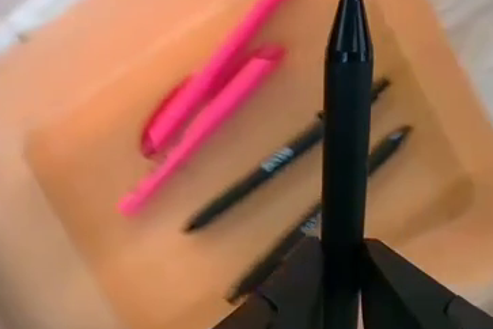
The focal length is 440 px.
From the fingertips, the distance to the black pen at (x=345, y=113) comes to 1.5in.
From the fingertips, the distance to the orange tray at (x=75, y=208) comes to 8.7in.
